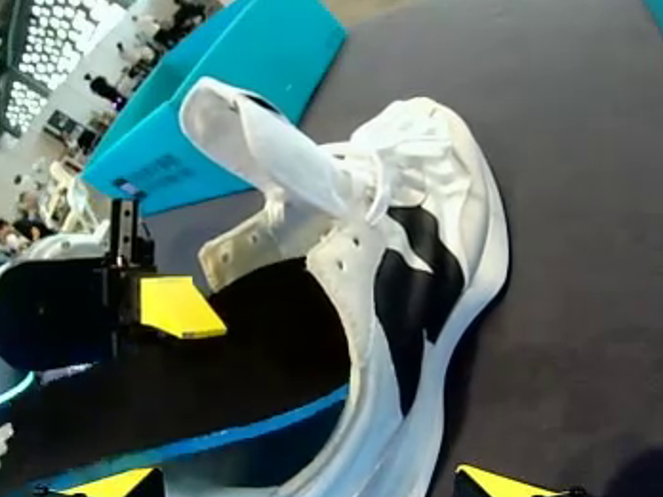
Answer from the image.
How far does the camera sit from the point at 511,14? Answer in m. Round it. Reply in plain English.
The camera is 0.35 m from the point at 511,14.
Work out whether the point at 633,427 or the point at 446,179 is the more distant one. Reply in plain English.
Looks like the point at 446,179.
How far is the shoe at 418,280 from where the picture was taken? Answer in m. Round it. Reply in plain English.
0.18 m.
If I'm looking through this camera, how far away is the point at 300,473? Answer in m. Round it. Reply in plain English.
0.13 m, roughly.
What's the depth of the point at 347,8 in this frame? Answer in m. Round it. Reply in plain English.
The camera is 3.09 m from the point at 347,8.
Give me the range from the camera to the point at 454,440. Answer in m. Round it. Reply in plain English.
Roughly 0.18 m from the viewpoint.
